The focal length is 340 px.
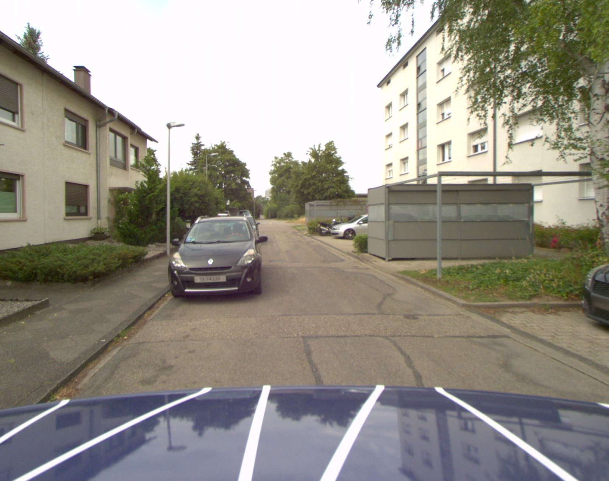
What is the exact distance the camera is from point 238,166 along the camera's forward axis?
45283mm

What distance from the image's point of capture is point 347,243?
736 inches

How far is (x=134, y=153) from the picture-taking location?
61.8 feet

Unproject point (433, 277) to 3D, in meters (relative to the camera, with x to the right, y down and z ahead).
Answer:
(2.93, 0.82, 8.21)

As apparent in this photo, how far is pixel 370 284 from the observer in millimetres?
8167

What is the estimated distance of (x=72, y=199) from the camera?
39.6ft

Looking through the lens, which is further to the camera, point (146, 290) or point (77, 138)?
point (77, 138)

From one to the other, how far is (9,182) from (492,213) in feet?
47.0

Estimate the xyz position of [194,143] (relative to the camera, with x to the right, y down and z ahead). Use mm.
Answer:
(-15877, -13916, 45970)

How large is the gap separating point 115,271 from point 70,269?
927 millimetres

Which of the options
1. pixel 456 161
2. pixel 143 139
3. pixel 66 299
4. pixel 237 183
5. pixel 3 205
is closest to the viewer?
pixel 66 299

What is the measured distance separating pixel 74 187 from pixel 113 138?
383 centimetres

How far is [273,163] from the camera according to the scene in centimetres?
5834

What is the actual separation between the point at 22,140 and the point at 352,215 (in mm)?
18468

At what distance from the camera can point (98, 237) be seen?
523 inches

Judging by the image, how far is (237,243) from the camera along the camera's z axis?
25.3 feet

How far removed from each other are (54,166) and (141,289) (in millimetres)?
7535

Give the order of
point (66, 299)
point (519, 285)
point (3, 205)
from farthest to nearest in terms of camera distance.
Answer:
1. point (3, 205)
2. point (519, 285)
3. point (66, 299)

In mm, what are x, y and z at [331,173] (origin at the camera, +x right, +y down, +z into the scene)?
(2352, -6002, 29907)

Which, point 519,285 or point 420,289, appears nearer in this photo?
point 519,285

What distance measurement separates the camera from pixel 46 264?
6.26m

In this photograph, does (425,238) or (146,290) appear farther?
(425,238)

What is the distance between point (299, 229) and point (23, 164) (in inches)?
825
